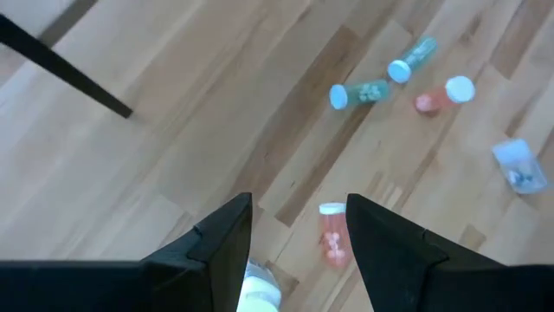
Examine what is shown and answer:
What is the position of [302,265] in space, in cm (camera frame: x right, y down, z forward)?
(2.6, 11.5, 30.1)

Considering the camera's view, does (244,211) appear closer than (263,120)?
Yes

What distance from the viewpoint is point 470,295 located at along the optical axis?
0.05m

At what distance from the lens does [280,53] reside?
0.31 meters

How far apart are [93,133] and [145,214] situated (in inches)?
3.76

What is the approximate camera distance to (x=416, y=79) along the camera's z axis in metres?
0.34

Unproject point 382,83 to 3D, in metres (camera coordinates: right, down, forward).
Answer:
(0.117, -0.084, 0.316)

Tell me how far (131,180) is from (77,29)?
6.34 inches

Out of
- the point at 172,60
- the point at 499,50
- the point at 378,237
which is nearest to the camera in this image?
the point at 378,237

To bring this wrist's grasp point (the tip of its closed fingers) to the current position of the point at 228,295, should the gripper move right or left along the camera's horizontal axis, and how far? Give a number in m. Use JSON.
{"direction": "left", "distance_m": 0.023}

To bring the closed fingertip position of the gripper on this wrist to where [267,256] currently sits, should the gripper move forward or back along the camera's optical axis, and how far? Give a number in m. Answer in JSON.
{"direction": "forward", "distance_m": 0.186}

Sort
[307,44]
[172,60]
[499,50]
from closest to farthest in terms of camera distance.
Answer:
[172,60]
[307,44]
[499,50]

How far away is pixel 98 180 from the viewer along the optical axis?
274 mm

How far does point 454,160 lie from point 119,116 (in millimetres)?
381

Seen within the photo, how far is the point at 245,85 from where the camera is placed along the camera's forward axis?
0.30 meters

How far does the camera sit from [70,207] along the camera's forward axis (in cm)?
26.8

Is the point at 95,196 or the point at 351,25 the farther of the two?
the point at 351,25

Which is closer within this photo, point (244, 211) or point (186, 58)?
point (244, 211)

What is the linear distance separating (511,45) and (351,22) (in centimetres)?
22.3

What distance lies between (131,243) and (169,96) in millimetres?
153

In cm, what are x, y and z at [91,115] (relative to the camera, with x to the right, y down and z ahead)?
(-18.6, -4.2, 27.6)

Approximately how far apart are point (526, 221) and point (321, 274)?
0.902 feet

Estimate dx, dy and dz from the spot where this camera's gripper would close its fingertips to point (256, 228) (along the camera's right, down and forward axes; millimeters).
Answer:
(-33, 55, 186)

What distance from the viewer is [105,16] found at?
0.932ft

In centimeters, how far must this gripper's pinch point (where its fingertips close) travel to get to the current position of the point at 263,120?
20.6

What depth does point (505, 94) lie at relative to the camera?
1.177 feet

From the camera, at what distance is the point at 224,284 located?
6.9 cm
